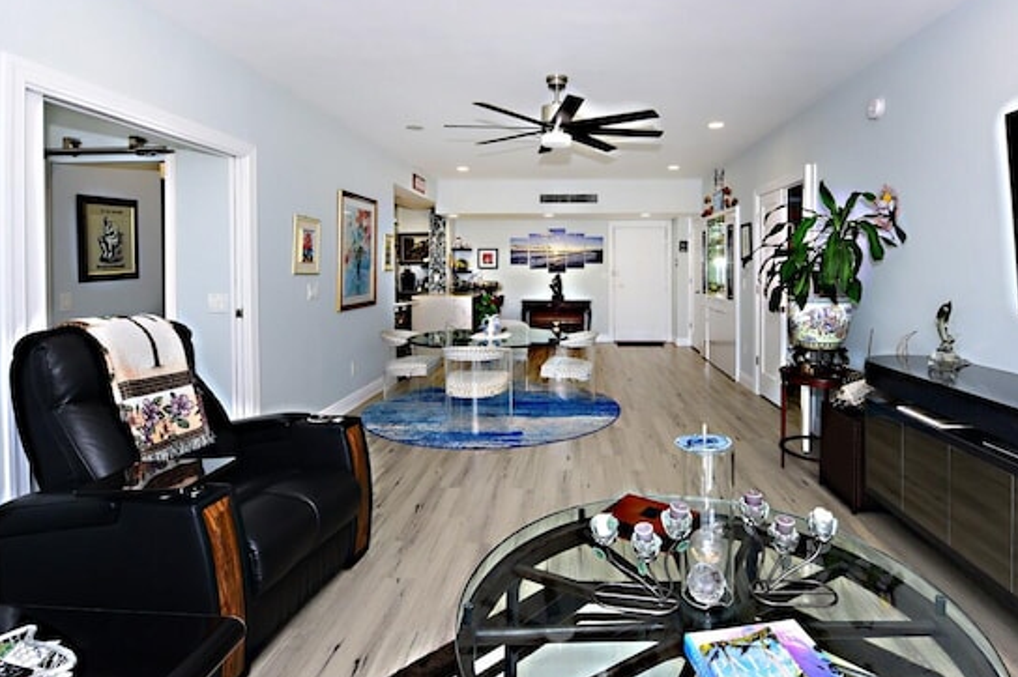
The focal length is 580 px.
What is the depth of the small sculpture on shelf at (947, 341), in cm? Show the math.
Edge pixels: (940, 305), (958, 371)
Physical size ≈ 32.8 cm
Apparent size = √((958 − 940)² + (371 − 305)²) = 68 px
Depth = focal length × physical size / apparent size = 580 × 32.8 / 68 = 279.8 cm
